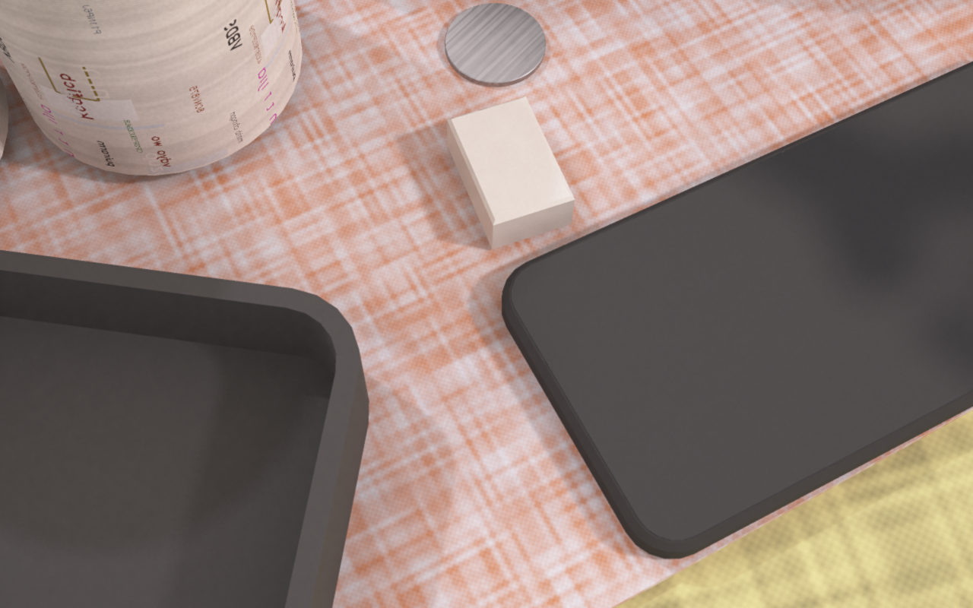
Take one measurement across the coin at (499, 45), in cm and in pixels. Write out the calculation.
True size ≈ 2.5 cm
Edge pixels: (445, 45), (545, 45)
Size in pixels = 545 - 445 = 100 px
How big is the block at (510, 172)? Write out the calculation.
True size ≈ 3.2 cm
Edge pixels: (483, 109), (537, 234)
Size in pixels = √((537 - 483)² + (234 - 109)²) = 136 px
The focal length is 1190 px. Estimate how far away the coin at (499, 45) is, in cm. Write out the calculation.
Distance from the camera = focal length × true size / size in pixels = 1190 × 2.5 / 100 = 29.8 cm
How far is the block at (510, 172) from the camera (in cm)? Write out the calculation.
Distance from the camera = focal length × true size / size in pixels = 1190 × 3.2 / 136 = 28.0 cm
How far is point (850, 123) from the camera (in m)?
0.280
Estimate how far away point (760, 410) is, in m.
0.246
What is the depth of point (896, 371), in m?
0.251
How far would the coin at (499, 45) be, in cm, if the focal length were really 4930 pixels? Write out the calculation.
Distance from the camera = focal length × true size / size in pixels = 4930 × 2.5 / 100 = 123.2 cm
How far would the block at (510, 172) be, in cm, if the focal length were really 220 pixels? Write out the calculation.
Distance from the camera = focal length × true size / size in pixels = 220 × 3.2 / 136 = 5.2 cm
